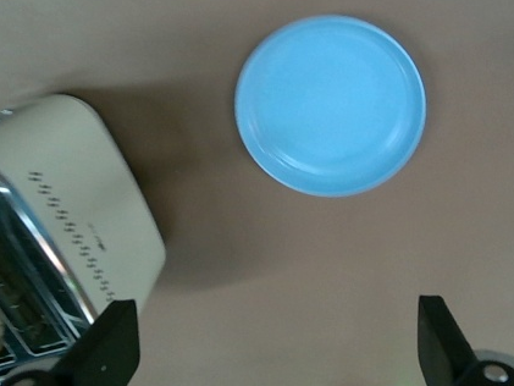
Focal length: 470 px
I need to know whether the toaster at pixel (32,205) is less than 660 millimeters from the hand's fingertips. Format: JSON
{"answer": true}
Up or down, in the image from the gripper's camera, to point the fingers at the blue plate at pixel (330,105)? Format: JSON
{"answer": "up"}
lateral delta fingertips to the blue plate
Measure in millimeters. Format: JSON Count right as positive.
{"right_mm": 30}
How far ahead of your fingertips is the blue plate, counting only the way the gripper faces? Measure in millimeters. Format: JSON
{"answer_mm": 355}
